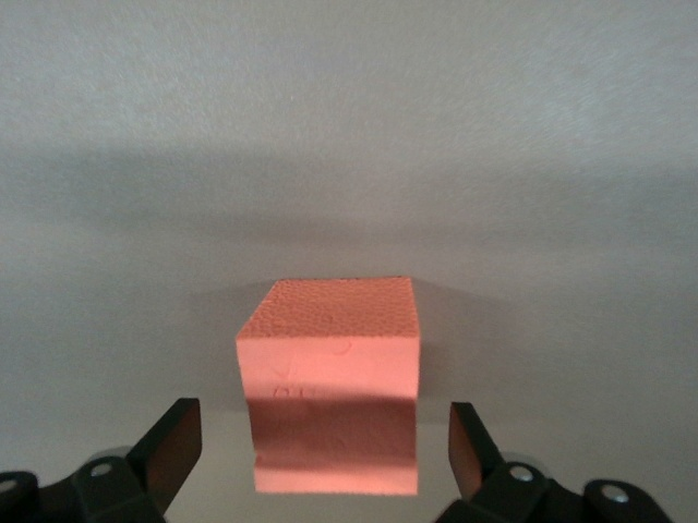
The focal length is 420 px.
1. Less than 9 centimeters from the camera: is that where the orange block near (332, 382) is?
No.
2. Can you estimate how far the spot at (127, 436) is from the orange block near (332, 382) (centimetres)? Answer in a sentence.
The direct distance between the orange block near (332, 382) and the spot at (127, 436) works out to 15.2 centimeters.
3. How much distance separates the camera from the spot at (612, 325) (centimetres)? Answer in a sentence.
The camera is separated from the spot at (612, 325) by 18.2 centimeters.
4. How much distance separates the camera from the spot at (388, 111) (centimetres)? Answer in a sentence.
Looking through the camera, the spot at (388, 111) is about 16.5 centimeters away.
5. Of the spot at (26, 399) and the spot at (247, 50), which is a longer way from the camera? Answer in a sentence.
Given the spot at (26, 399) and the spot at (247, 50), the farther one from the lens is the spot at (26, 399).
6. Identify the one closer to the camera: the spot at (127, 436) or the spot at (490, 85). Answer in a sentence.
Looking at the spot at (127, 436) and the spot at (490, 85), the camera sits closer to the spot at (490, 85).
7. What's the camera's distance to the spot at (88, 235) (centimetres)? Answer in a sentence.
The distance between the lens and the spot at (88, 235) is 19.1 centimeters.
